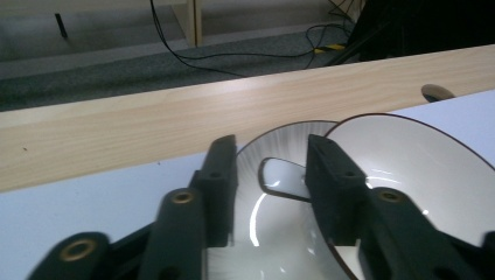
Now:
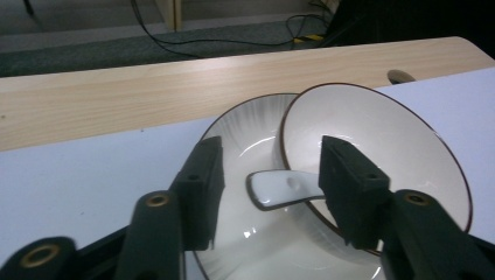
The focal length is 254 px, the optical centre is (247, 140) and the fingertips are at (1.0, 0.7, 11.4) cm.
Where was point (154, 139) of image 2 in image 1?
[172, 173]
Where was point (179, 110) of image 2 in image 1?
[197, 137]
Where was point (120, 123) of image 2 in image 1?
[138, 152]
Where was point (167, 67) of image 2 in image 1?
[186, 91]
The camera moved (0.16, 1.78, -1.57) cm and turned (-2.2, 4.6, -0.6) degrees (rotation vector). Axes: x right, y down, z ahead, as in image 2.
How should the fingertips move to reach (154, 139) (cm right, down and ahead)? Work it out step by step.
Same point in image 1: (172, 173)
Lens distortion: small
With the camera's turn undone = (172, 173) rotated by (2.2, -4.6, 0.6) degrees = (149, 163)
Parallax in y = 163 - 139 = 24 px
Pixels from centre = 163 - 140 = 23 px
Depth = (focal length * move down - pixels from centre * move ahead) / parallax = (254 * 1.78 - 23 * (-1.57)) / 24 = (452.12 - (-36.11)) / 24 = 488.23 / 24 = 20.3 cm
Right of the camera = (x - centre x) * depth / focal length = (154 - 247) * 20.3 / 254 = -7.4 cm
Down from the camera = (y - centre y) * depth / focal length = (139 - 140) * 20.3 / 254 = -0.1 cm
Offset = (right, down, depth) - fingertips = (-7.4, -0.1, 20.3) - (1.0, 0.7, 11.4) = (-8.4, -0.8, 8.9) cm
Between the fingers? no
